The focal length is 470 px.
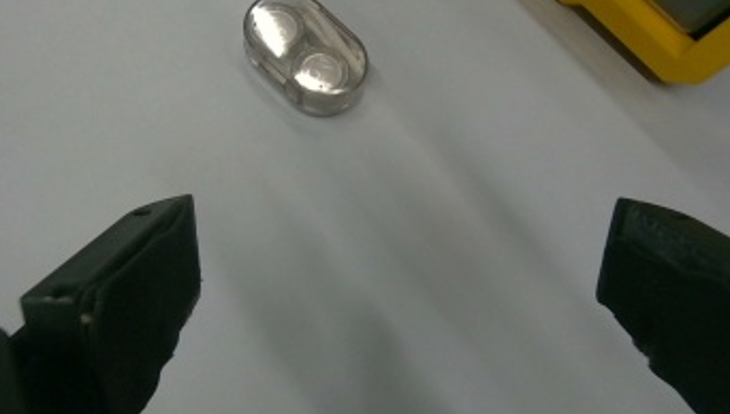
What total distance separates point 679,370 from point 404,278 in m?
0.129

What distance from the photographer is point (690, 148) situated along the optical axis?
9.53 inches

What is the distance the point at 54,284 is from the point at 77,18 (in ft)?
0.668

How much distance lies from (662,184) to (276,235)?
0.624ft

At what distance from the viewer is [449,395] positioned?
0.616ft

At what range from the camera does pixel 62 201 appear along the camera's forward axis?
186 millimetres

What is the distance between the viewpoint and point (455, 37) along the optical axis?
9.50 inches

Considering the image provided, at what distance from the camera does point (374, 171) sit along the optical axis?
0.212m

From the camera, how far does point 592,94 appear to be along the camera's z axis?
243mm

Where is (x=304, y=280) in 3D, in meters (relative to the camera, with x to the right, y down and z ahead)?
(-0.025, 0.030, 0.192)

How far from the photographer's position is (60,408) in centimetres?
6.3

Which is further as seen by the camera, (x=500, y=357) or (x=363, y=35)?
(x=363, y=35)

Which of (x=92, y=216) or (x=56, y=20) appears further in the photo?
(x=56, y=20)

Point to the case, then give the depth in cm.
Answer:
(308, 50), 20.6 cm

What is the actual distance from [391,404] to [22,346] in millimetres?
147

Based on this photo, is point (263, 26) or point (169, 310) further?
point (263, 26)

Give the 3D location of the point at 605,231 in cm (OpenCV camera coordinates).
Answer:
(11.2, 1.1, 22.0)

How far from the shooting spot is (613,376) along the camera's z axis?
0.657 feet
